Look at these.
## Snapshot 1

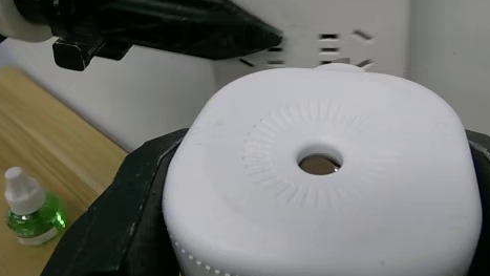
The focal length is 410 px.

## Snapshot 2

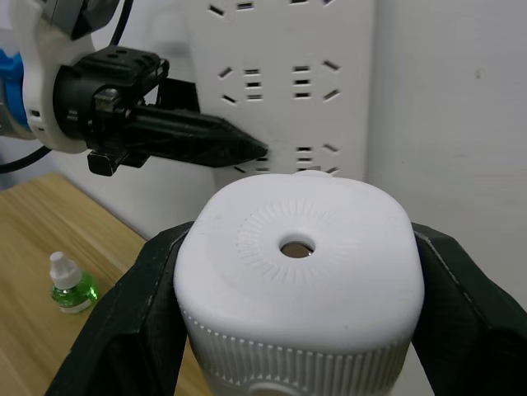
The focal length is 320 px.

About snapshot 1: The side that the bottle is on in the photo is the left.
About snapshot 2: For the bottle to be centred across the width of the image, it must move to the right.
